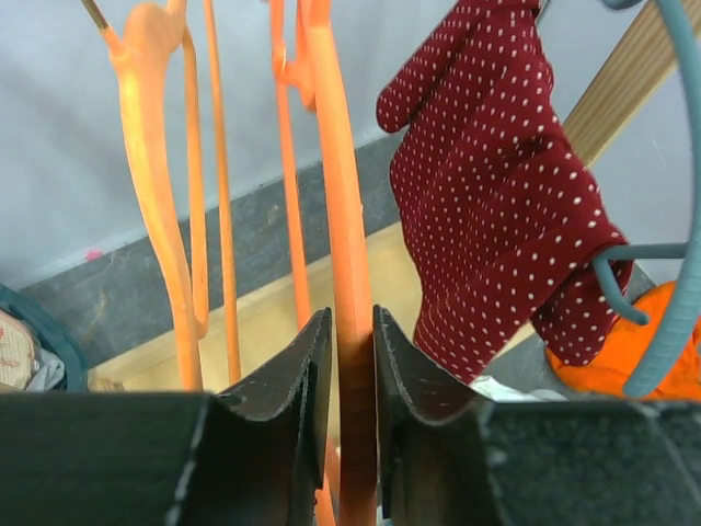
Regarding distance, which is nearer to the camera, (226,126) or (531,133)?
(531,133)

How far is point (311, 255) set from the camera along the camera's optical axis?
65.8 centimetres

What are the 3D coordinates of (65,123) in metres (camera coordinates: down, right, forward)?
(-0.150, -0.310, 0.451)

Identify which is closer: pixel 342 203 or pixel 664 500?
pixel 664 500

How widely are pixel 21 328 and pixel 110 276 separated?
0.469 ft

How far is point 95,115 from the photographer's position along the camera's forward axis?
1.520 feet

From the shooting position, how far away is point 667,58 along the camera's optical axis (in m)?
0.323

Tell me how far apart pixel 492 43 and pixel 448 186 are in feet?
0.374

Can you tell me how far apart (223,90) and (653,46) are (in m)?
0.444

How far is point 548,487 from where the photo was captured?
0.030m

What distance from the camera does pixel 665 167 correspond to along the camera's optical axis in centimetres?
66.1

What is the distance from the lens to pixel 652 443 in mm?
32

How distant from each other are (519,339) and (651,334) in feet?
0.718

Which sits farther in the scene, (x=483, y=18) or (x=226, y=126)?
(x=226, y=126)

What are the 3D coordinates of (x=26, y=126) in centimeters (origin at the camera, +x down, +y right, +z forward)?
(-14.1, -33.6, 43.2)

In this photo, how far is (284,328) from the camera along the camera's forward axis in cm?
59.6

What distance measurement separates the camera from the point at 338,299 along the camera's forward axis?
124 millimetres
